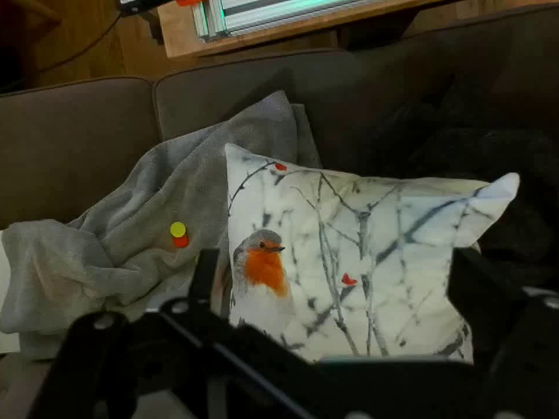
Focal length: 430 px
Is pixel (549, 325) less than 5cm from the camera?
No.
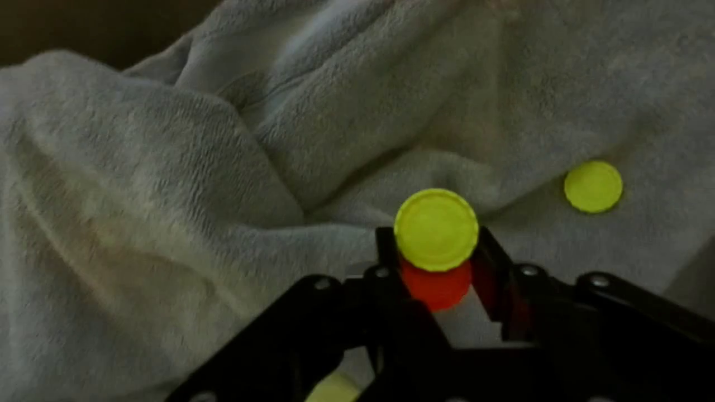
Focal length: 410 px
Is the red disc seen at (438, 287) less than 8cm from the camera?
No.
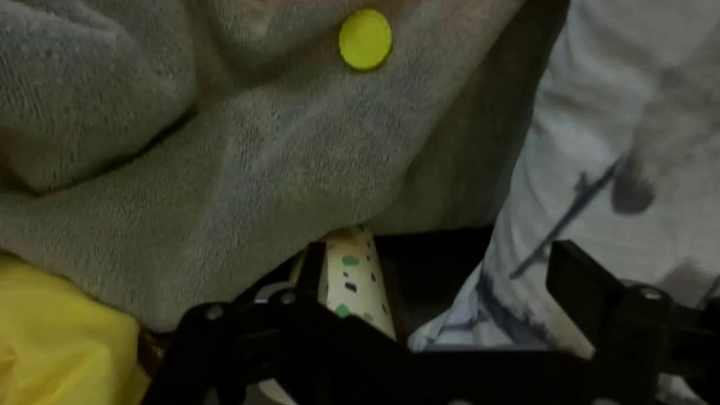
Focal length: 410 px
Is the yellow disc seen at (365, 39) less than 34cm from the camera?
Yes.
